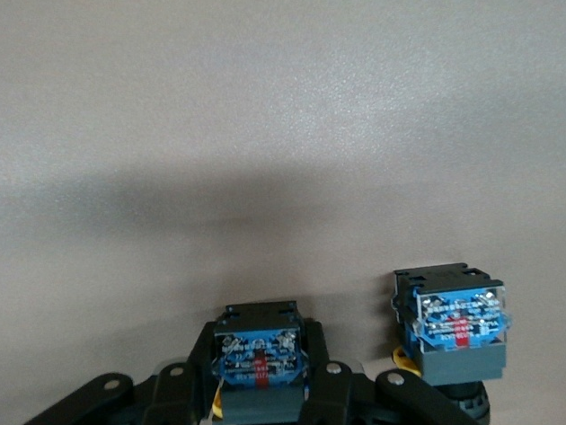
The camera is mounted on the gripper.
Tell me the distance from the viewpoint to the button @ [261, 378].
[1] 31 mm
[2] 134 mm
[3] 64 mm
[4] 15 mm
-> 2
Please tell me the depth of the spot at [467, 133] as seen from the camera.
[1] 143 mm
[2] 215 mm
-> 1
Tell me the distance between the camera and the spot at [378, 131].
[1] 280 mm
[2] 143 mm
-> 2
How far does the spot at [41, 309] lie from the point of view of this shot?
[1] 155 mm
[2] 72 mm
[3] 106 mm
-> 1
